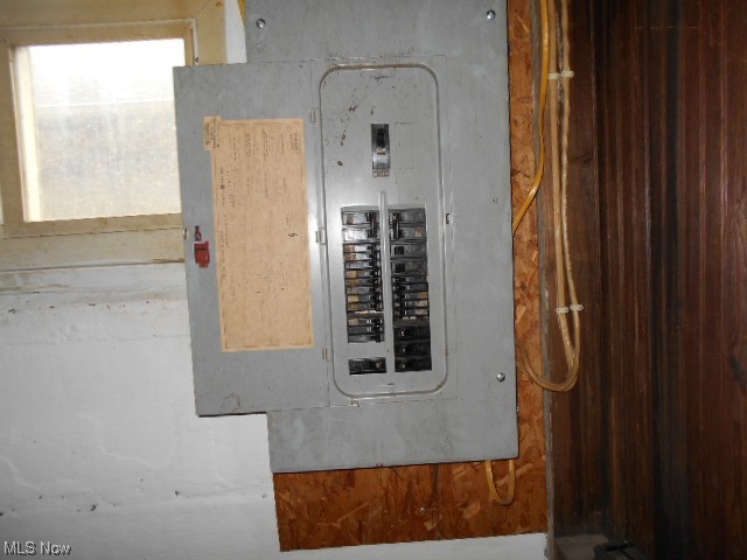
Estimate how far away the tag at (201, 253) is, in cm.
85.2
